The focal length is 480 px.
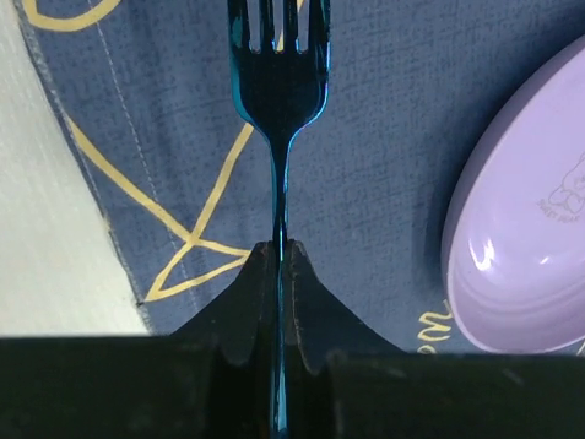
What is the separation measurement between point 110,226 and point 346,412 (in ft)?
0.521

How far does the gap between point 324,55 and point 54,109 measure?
8.8 cm

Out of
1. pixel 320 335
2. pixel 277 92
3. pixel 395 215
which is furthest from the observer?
pixel 395 215

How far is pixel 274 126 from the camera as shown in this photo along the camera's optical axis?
0.120 meters

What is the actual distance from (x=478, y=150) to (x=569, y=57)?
4.9 cm

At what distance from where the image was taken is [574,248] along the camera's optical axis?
0.960 ft

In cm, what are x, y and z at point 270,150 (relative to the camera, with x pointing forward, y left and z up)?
(12.3, 0.6, 1.8)

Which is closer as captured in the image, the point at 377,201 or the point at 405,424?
the point at 405,424

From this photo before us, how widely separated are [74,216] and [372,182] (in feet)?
0.395

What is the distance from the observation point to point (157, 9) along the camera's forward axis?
0.141m

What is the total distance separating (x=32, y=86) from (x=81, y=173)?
0.106 feet

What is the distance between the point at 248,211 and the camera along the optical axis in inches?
7.58

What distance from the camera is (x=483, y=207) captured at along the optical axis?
0.242 m

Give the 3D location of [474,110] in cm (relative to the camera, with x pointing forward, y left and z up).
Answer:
(20.9, -7.9, 4.8)

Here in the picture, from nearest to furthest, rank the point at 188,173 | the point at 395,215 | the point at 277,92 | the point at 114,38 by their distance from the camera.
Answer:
the point at 277,92 → the point at 114,38 → the point at 188,173 → the point at 395,215

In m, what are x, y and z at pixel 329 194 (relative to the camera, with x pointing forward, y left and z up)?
(0.204, -0.015, 0.011)

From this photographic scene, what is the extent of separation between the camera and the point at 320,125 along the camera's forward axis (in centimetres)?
18.4

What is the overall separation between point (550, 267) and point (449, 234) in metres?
0.115

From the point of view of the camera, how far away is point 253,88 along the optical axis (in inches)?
4.60

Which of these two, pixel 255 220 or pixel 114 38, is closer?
pixel 114 38

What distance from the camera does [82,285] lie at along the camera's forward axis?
18.4cm

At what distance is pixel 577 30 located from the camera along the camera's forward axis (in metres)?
0.207

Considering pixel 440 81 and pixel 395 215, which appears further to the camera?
pixel 395 215
